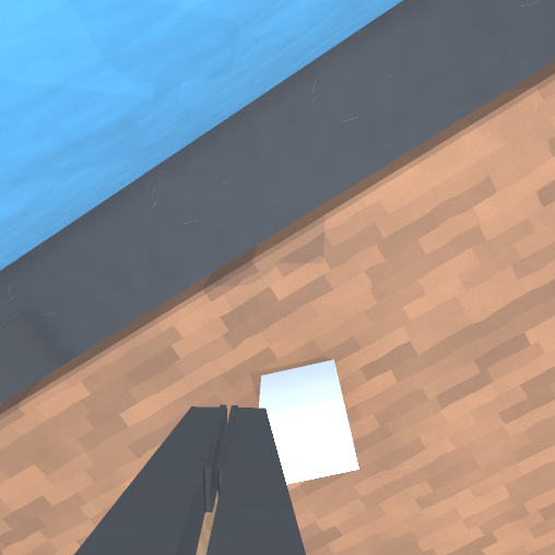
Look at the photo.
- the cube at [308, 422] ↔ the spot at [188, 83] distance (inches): 12
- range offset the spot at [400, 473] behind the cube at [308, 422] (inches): 2
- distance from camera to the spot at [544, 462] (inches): 10
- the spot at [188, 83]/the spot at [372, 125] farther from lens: spot at [372, 125]
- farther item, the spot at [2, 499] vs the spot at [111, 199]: spot at [111, 199]
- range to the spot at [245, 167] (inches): 40
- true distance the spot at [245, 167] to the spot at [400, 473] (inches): 32
